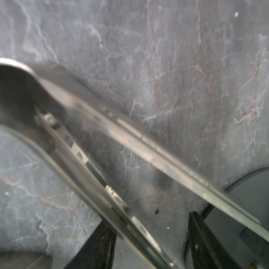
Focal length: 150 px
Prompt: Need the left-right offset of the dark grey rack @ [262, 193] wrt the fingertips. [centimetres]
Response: 10.1 right

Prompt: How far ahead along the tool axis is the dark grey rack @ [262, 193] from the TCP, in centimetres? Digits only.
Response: 3.9

